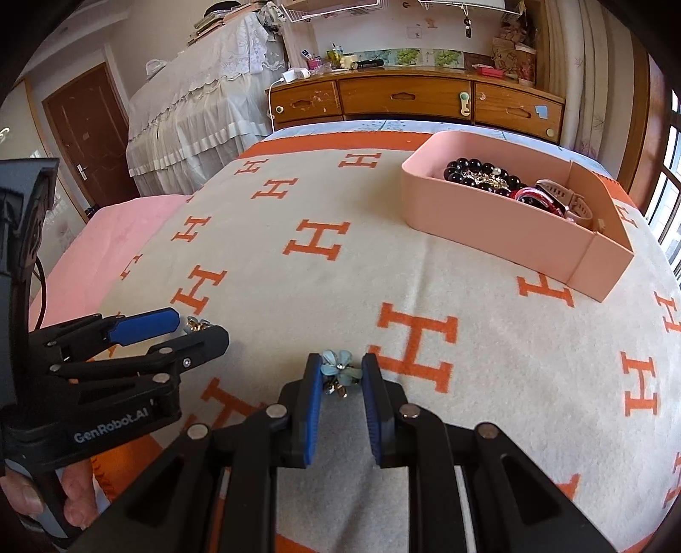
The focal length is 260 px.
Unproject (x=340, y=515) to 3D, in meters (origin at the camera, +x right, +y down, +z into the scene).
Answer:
(0.000, 0.100, 0.085)

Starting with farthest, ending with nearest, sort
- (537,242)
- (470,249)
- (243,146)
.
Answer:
(243,146) → (470,249) → (537,242)

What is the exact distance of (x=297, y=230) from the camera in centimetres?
21.4

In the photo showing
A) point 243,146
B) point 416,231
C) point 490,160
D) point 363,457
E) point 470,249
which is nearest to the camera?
point 363,457

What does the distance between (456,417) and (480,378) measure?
24 millimetres

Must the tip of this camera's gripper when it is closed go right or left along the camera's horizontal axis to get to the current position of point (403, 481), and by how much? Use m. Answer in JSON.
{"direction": "right", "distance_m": 0.026}

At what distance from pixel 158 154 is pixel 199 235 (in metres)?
1.627

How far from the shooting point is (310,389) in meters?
0.091

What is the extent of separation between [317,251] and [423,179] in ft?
0.304

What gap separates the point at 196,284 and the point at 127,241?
704mm

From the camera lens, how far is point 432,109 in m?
0.706

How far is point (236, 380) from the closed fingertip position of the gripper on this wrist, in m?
0.065

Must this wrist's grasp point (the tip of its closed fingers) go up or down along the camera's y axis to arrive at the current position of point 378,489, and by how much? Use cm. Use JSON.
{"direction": "down", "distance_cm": 5.0}

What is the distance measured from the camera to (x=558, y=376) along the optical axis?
100 millimetres

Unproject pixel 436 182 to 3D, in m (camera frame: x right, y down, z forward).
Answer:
(0.060, -0.071, 0.148)

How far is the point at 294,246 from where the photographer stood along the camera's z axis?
0.658 ft

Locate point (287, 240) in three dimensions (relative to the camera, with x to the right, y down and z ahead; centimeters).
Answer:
(-4.5, -4.4, 20.8)

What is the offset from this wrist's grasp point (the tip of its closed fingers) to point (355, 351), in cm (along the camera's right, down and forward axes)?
(0.6, -0.6, 0.8)

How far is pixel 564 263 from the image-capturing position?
0.124 metres

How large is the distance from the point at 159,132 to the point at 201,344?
176.4cm

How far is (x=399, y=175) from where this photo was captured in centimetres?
24.6

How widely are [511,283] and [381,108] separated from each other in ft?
3.051

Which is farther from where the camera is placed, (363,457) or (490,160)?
(490,160)

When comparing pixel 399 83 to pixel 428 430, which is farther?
pixel 399 83

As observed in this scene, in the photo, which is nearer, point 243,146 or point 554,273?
point 554,273

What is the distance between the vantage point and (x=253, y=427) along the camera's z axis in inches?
2.72

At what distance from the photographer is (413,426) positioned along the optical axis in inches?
2.80
